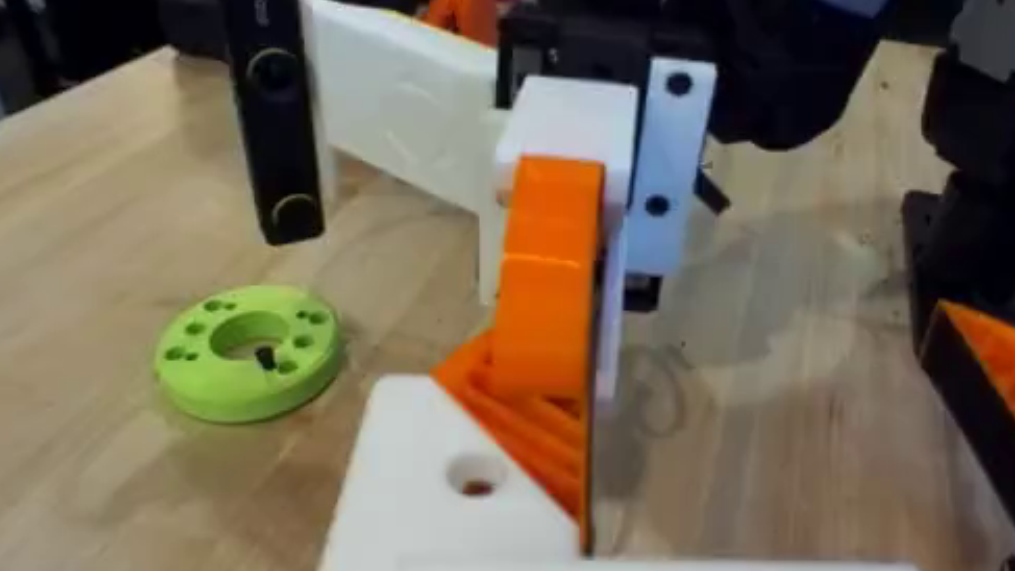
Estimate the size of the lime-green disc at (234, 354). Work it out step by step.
Physical size ~ 8.8 cm
Endpoints: (157, 354), (340, 354)
Size in pixels = 340 - 157 = 183 px
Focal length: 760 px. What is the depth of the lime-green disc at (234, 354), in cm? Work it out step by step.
Distance from the camera = focal length * physical size / size in pixels = 760 * 8.8 / 183 = 36.5 cm
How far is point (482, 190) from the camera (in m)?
0.266
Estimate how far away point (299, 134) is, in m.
0.306
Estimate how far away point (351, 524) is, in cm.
12.1
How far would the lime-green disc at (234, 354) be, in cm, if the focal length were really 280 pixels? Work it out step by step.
Distance from the camera = focal length * physical size / size in pixels = 280 * 8.8 / 183 = 13.5 cm
